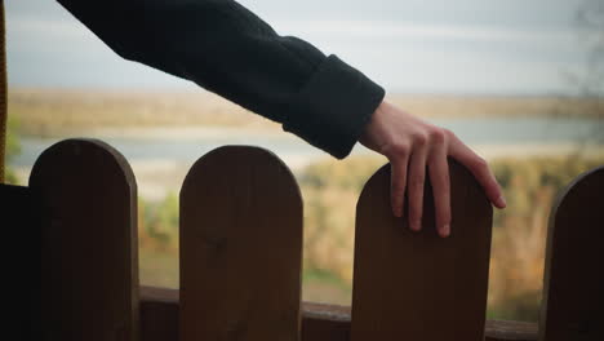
Prompt: Please tell me the depth of the sleeve cuff as seen from the camera. Roughly is fine.
Response: 0.78 metres

Prompt: Tell me how far into the scene the point at (x=121, y=34) sits, measured from the camera. Roughly is fine.
Response: 0.83 metres

Prompt: Measure how far the point at (x=121, y=34) and the sleeve cuff near (x=333, y=107) are from each other. Roughly is fine.
Response: 0.25 metres

